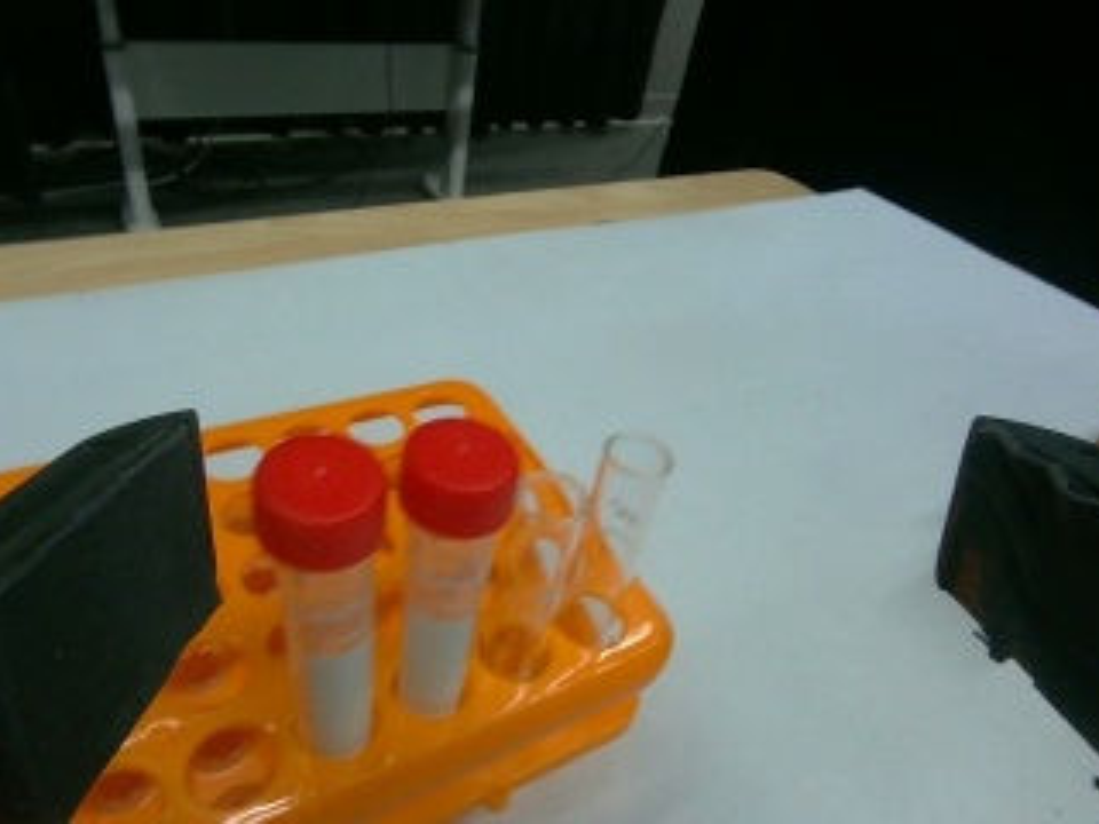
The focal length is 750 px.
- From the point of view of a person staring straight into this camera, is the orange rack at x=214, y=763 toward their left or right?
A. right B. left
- A
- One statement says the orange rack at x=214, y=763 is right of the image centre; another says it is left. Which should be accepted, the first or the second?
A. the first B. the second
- B
